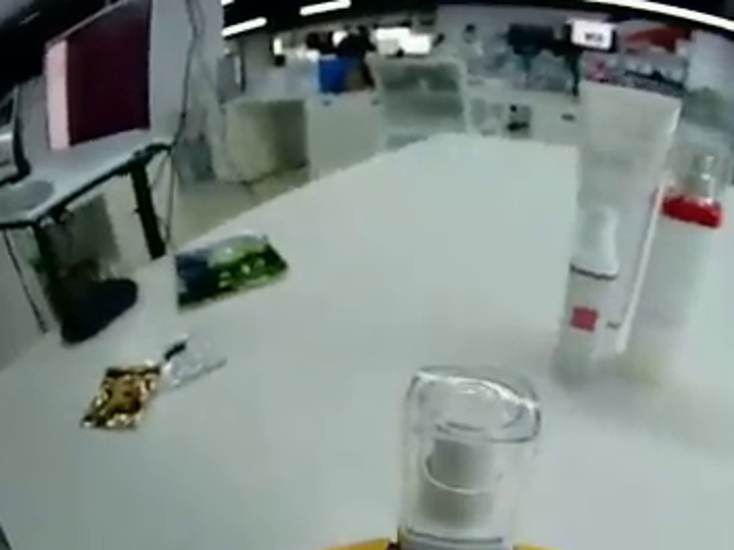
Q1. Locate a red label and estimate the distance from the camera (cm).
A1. (584,318), 23.8 cm

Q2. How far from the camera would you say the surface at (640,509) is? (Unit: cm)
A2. 17.1 cm

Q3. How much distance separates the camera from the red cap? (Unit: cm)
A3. 20.0 cm

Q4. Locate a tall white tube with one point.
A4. (626,176)

